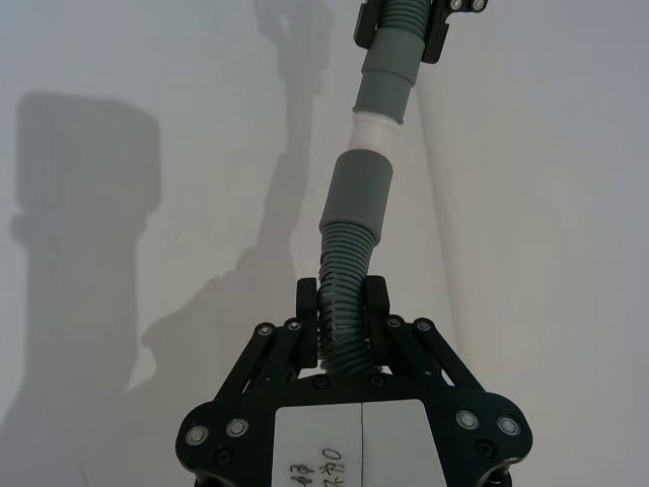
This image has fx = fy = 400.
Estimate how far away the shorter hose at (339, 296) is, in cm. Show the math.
Physical span ≈ 1.7 cm
Endpoints: (318, 296), (361, 297)
Span in the image = √((361 − 318)² + (297 − 296)²) = 43 px
Distance from the camera = focal length × physical span ÷ span in the image = 400 × 1.7 ÷ 43 = 15.8 cm
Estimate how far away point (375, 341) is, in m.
0.147
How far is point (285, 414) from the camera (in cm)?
10.7
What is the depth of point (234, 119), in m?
0.217
